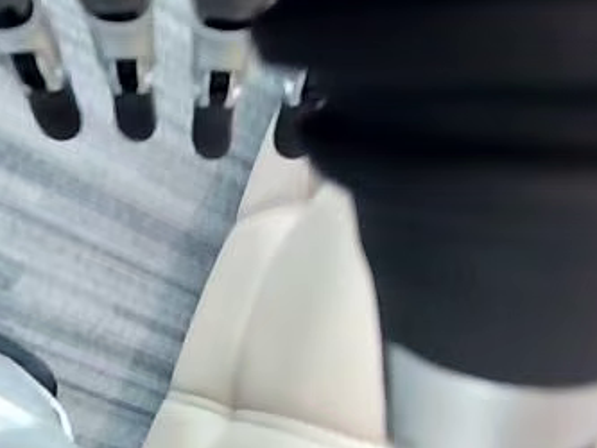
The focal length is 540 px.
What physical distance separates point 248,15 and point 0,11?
0.178 ft

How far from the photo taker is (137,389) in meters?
0.554

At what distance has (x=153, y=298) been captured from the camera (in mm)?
581

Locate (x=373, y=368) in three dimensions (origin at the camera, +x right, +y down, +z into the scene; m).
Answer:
(0.037, 0.074, 0.285)

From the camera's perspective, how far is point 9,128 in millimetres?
537

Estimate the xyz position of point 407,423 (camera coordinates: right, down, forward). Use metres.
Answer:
(0.017, 0.031, 0.088)

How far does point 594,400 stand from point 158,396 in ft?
1.793

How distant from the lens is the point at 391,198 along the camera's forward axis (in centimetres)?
6.4

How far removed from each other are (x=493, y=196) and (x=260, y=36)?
0.104ft

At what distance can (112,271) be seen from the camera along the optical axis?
564mm

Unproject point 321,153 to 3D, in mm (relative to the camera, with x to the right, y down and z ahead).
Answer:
(3, -9, 69)

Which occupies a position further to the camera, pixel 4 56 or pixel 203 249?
pixel 203 249

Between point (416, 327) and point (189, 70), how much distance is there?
2.042ft

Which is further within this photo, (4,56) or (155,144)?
(155,144)

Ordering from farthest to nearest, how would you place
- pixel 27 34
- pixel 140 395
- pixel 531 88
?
pixel 140 395
pixel 27 34
pixel 531 88

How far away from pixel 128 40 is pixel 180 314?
0.482m

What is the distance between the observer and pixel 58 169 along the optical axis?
55.5 centimetres

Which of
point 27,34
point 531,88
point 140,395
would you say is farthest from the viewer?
point 140,395

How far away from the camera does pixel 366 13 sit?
5.6cm

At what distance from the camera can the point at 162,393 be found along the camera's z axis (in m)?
0.567

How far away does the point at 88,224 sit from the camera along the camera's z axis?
22.06 inches

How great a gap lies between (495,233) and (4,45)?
125 mm

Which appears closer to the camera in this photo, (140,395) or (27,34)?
(27,34)
